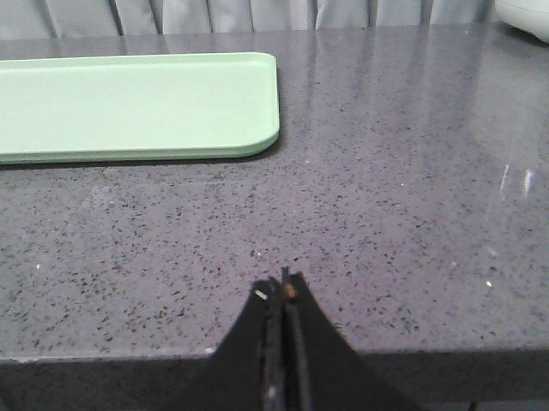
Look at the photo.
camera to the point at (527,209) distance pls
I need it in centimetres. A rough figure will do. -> 25
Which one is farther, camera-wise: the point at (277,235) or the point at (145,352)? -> point at (277,235)
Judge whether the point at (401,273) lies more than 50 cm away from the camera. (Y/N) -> N
